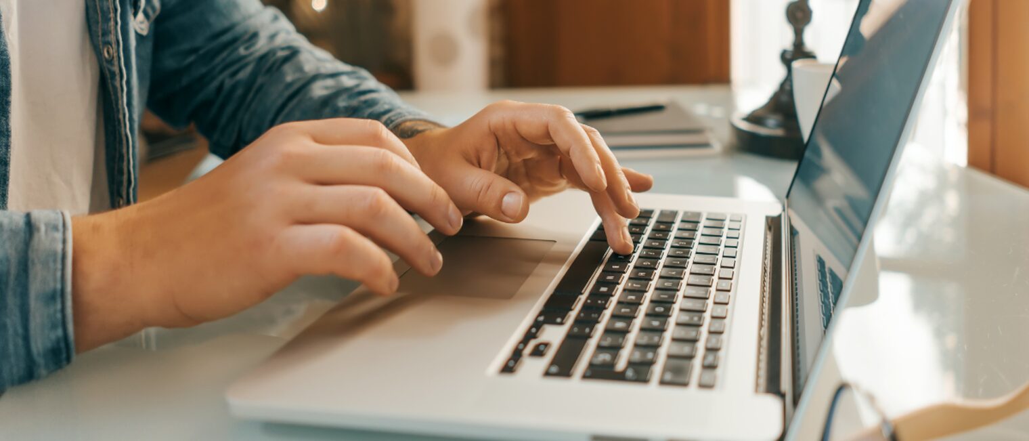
In reality, the pen is 1 centimeter wide.
Between the laptop keyboard at (643, 304) and the pen at (617, 112), the distance is 76 centimeters.
